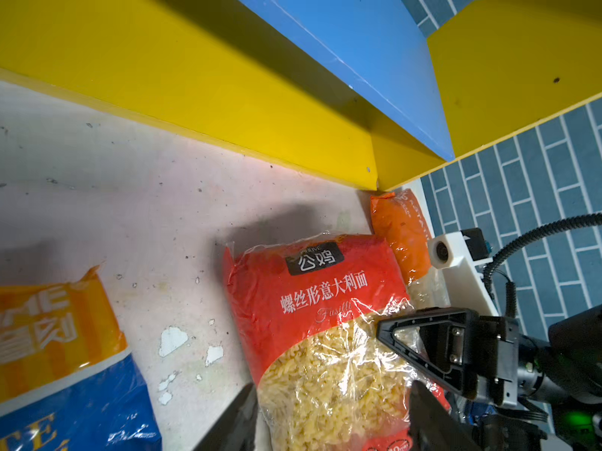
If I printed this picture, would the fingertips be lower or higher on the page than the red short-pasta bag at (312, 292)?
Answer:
Lower
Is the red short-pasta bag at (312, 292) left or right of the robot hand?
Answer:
Left
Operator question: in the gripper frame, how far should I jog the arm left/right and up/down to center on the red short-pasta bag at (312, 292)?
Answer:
Left 1.3 centimeters, then down 3.4 centimeters
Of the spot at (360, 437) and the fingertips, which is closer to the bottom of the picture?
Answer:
The spot at (360, 437)
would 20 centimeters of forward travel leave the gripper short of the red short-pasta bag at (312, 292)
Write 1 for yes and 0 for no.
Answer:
0
